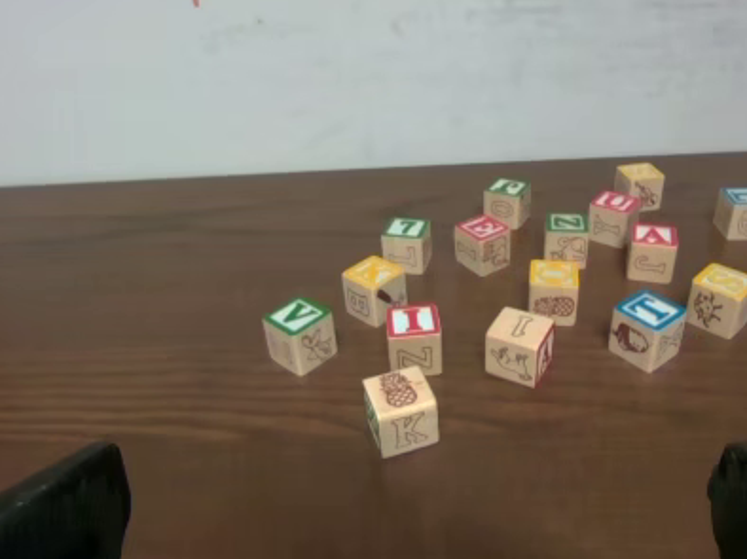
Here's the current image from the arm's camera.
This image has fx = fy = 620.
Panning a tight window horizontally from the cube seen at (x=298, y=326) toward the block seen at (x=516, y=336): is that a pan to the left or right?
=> Right
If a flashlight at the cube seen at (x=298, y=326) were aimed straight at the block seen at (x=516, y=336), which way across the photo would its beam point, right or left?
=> Right
